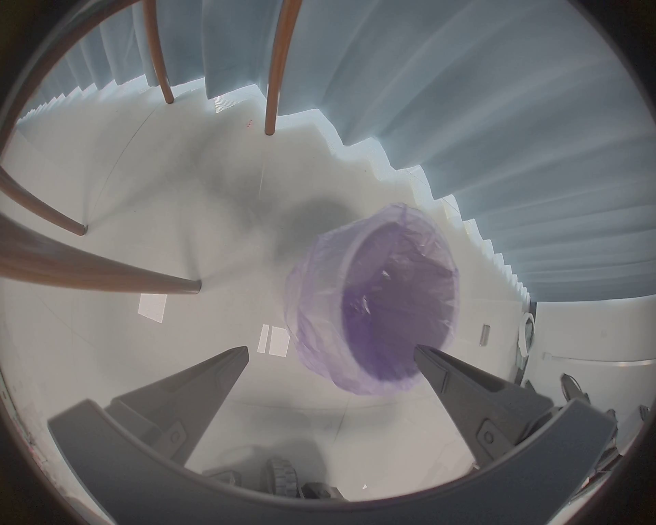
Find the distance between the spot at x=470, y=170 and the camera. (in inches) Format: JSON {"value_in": 15.5}
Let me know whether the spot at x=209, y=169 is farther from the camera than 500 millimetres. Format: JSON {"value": false}
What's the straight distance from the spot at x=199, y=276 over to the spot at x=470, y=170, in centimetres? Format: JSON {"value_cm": 75.4}
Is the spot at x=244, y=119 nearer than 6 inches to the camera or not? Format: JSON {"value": false}
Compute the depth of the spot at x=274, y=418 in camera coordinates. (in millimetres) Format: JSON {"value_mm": 335}
